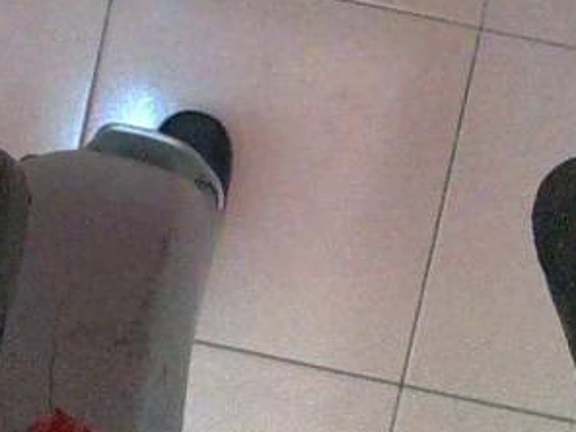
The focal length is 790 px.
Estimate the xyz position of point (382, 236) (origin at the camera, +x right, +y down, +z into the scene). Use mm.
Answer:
(77, 15, 668)

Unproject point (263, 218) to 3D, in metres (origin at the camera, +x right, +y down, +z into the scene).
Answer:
(-0.022, 0.001, 0.659)

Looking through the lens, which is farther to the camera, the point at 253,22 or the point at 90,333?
the point at 253,22

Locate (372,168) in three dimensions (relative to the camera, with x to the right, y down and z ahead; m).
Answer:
(0.068, -0.041, 0.658)

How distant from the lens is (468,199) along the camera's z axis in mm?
667

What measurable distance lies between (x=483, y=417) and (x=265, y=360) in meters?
0.191

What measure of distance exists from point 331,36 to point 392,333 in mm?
255

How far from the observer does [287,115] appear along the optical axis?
0.644 m

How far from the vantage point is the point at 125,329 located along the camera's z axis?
0.133 m

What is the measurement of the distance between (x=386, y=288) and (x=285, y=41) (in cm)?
22.3

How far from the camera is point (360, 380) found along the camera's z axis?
0.689 m

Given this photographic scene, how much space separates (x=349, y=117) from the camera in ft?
2.128

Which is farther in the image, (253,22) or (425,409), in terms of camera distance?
(425,409)

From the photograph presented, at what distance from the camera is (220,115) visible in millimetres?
640

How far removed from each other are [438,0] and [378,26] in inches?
2.05

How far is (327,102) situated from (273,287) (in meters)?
0.162

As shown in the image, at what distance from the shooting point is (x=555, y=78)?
25.77 inches

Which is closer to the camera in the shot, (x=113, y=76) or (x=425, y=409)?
(x=113, y=76)

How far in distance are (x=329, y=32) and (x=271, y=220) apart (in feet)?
0.536

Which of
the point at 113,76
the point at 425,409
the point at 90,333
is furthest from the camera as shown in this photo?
the point at 425,409

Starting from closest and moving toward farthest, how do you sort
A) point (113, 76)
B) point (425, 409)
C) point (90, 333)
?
point (90, 333) < point (113, 76) < point (425, 409)

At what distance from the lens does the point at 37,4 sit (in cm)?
60.8

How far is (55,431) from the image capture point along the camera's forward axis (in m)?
0.107
